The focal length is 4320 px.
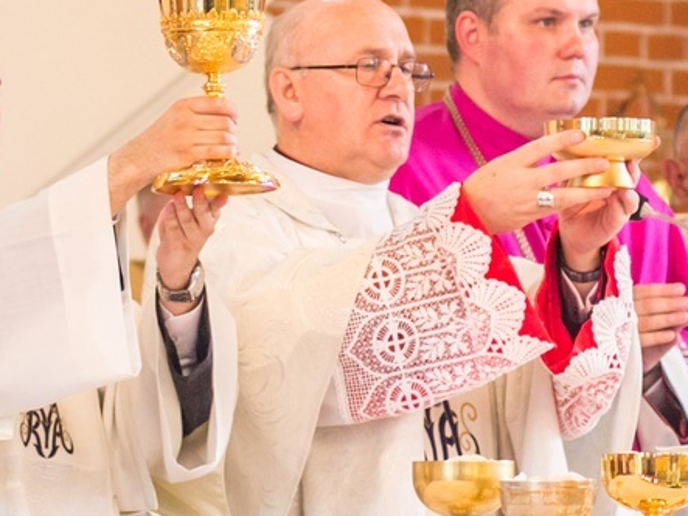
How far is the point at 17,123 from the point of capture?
1090cm

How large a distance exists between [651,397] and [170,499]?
1379 millimetres

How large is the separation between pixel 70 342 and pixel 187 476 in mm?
647

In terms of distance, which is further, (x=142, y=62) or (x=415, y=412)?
(x=142, y=62)

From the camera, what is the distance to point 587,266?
7.08 m

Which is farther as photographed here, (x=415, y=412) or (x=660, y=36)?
(x=660, y=36)

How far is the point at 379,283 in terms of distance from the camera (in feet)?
22.9

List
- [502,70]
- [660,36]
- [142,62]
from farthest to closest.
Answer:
[660,36] → [142,62] → [502,70]

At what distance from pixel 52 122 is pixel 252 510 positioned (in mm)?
3720

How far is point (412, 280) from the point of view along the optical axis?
6.90 m

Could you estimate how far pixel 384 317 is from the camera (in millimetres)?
6954

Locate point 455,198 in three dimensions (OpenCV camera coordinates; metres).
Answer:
(0.18, -0.09, 6.79)

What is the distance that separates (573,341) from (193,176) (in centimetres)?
107

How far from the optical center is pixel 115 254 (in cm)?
652

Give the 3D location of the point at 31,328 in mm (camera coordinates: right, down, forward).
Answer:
(-473, 107, 6553)

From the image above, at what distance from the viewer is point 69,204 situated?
6.54 meters

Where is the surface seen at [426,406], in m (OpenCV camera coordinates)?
(0.13, 0.24, 7.03)

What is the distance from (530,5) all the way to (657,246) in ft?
2.07

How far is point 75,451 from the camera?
290 inches

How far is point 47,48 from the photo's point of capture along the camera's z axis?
36.1 ft

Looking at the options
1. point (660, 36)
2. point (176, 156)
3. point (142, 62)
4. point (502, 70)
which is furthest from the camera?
point (660, 36)

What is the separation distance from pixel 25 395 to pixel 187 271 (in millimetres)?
402
